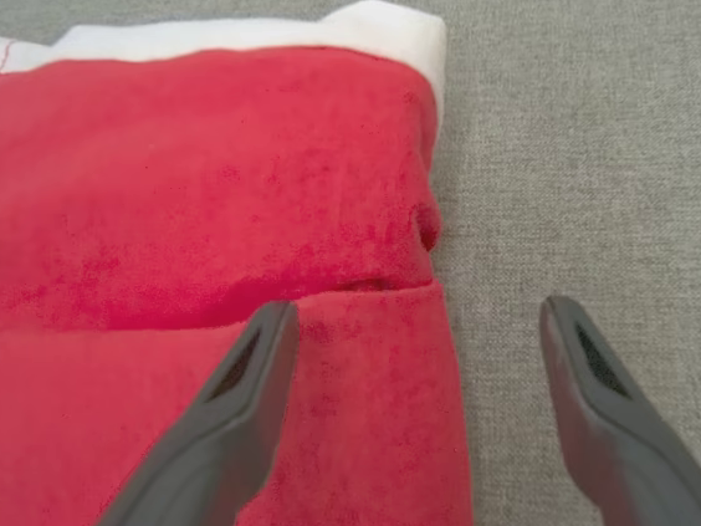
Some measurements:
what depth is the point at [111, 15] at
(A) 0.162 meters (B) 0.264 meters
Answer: (B)
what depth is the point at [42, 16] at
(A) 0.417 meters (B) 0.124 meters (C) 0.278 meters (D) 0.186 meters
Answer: (C)
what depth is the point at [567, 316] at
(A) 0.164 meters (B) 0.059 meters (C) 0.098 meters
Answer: (C)
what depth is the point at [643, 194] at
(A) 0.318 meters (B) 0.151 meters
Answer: (B)
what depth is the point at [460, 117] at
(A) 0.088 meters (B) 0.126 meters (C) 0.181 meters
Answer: (C)
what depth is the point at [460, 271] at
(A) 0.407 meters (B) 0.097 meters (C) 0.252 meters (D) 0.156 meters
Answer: (D)
